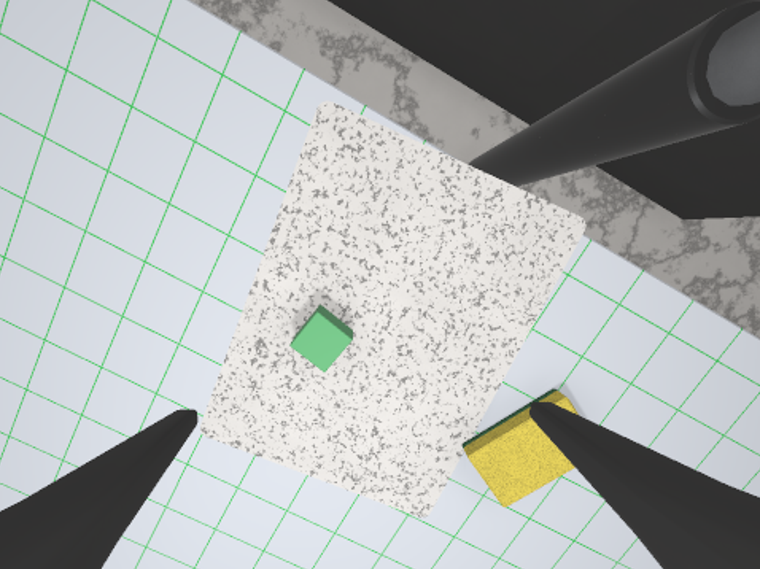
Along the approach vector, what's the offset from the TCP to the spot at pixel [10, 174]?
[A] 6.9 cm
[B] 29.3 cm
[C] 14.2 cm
[B]
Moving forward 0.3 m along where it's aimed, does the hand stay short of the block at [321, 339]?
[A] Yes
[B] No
[B]
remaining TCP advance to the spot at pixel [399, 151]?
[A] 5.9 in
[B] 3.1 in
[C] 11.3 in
[C]
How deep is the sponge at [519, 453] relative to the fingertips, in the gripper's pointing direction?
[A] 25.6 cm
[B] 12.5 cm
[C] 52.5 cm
[A]
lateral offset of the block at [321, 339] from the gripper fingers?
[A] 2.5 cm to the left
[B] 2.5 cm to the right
[A]
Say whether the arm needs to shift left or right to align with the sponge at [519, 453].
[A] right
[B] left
[A]
